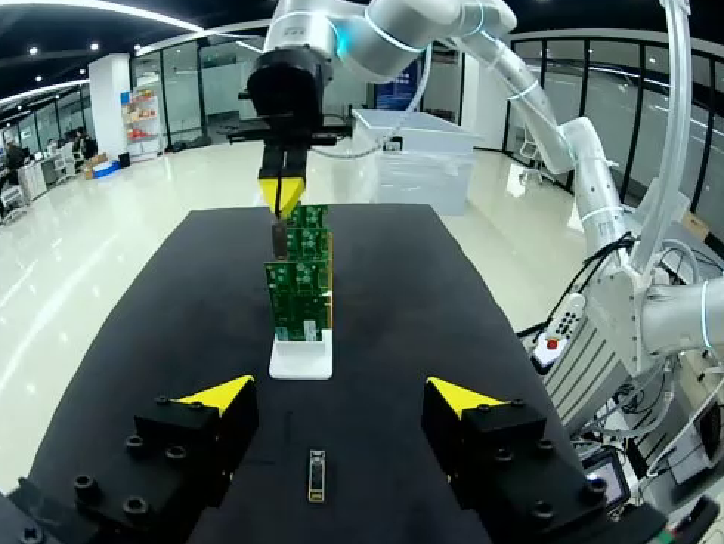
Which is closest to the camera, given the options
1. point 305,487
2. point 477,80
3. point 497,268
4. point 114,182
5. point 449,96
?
point 305,487

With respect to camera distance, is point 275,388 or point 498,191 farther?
point 498,191

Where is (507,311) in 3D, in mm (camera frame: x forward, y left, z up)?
(1644, -838, -226)

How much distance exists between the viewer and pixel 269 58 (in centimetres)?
23.8

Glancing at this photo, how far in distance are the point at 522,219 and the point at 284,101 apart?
3.05 meters

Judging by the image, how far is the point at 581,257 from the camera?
2228 millimetres

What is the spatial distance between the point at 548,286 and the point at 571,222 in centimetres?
161.5

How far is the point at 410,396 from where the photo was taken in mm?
353

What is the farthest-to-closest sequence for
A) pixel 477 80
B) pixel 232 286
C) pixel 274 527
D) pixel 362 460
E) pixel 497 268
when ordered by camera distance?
1. pixel 477 80
2. pixel 497 268
3. pixel 232 286
4. pixel 362 460
5. pixel 274 527

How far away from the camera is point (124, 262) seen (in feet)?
6.28

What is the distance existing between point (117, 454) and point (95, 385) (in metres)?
0.13

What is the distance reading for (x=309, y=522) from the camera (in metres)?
0.22

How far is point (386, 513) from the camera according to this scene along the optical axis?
0.755ft

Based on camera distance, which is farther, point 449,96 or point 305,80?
point 449,96

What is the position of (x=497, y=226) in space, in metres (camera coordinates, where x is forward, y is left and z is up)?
(2.575, -1.208, 0.396)

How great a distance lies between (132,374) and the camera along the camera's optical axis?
331 mm

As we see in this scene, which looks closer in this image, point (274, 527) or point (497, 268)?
point (274, 527)

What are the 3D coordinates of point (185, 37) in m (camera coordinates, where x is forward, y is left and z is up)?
(3.846, 3.235, 4.368)

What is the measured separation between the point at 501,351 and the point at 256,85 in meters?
0.46

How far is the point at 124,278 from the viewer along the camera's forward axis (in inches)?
68.66

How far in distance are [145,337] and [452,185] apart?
8.211ft

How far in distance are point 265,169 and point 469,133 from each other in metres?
2.44

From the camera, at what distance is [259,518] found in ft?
0.70
